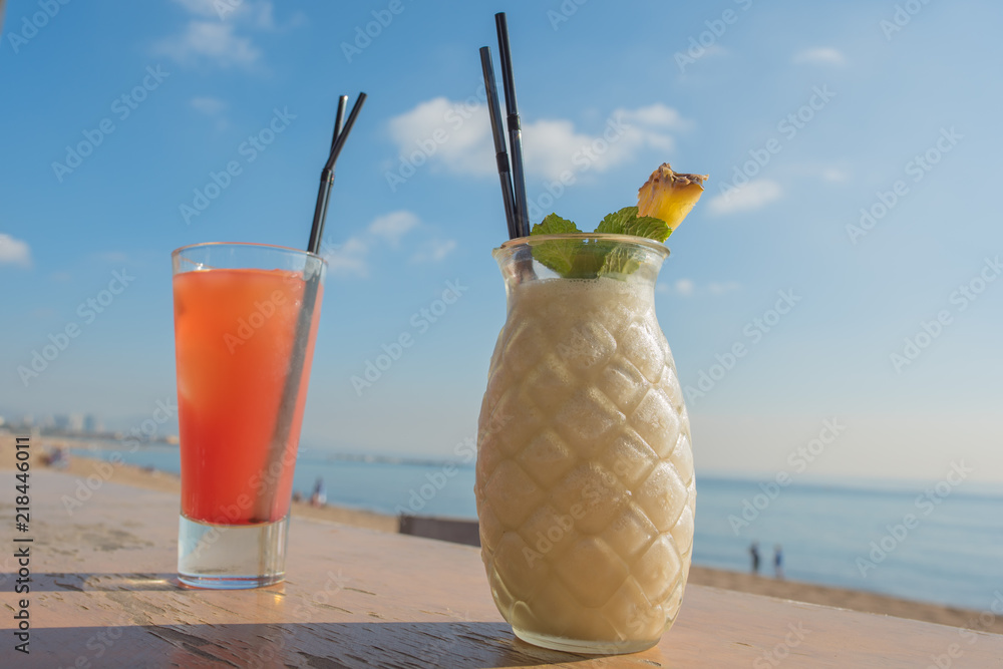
the pina colada glass seen at (584, 450) vs the glass rim seen at (587, 237) bigger:
pina colada glass
the glass of red drink seen at (241, 403) aperture needed (millimeters):
54
the black drinking straw seen at (306, 310) actual length (millimeters):
192
